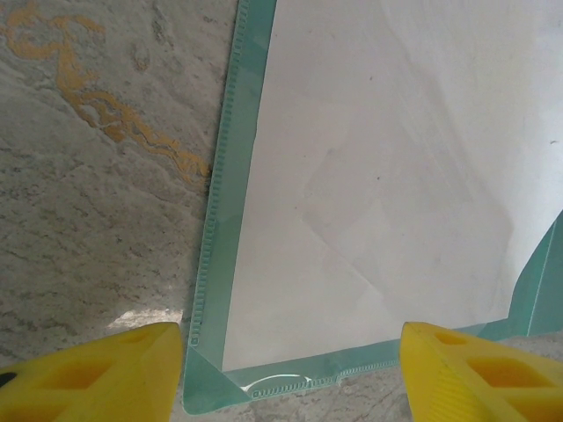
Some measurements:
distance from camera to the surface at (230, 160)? around 11.2 cm
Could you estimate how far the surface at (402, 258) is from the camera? around 16.7 cm
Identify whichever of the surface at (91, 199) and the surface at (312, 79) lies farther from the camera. the surface at (312, 79)
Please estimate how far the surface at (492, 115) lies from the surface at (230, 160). around 15.1 cm
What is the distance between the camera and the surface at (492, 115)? around 18.3 cm
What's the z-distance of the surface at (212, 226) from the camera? around 11.3 cm
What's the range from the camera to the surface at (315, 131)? around 12.7 cm
